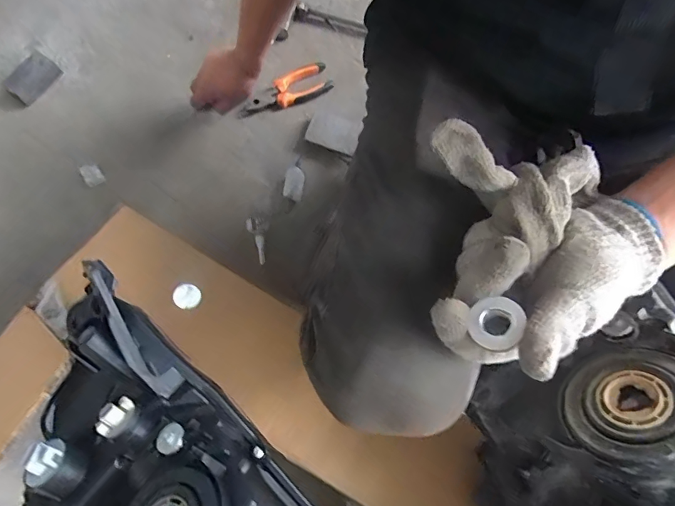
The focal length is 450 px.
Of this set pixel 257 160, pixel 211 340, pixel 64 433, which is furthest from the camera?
pixel 257 160

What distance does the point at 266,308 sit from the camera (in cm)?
59.6

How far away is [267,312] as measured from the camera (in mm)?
593

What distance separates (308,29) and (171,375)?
67.8cm

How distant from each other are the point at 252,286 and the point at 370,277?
330 mm

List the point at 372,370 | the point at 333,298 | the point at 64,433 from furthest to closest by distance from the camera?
the point at 64,433, the point at 333,298, the point at 372,370

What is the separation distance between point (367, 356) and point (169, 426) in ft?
0.647

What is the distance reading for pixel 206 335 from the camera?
1.841 feet

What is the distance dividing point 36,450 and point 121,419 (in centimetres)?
6.6

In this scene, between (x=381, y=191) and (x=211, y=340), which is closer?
(x=381, y=191)

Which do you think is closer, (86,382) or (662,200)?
(662,200)

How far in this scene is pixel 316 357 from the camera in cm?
32.6

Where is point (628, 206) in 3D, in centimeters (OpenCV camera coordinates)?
(19.0, -3.0, 29.5)

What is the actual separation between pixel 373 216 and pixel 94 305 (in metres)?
0.259

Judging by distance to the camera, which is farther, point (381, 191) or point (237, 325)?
point (237, 325)

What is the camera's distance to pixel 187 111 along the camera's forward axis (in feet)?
2.550

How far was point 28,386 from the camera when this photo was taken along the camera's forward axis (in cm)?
49.4

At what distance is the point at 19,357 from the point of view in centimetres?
48.0

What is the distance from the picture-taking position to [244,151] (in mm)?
773

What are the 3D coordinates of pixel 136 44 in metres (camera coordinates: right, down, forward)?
(-0.357, -0.369, 0.804)

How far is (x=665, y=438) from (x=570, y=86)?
25.3cm

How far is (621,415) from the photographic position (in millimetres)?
311

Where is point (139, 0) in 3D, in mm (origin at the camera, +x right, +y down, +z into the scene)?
(-367, -467, 839)
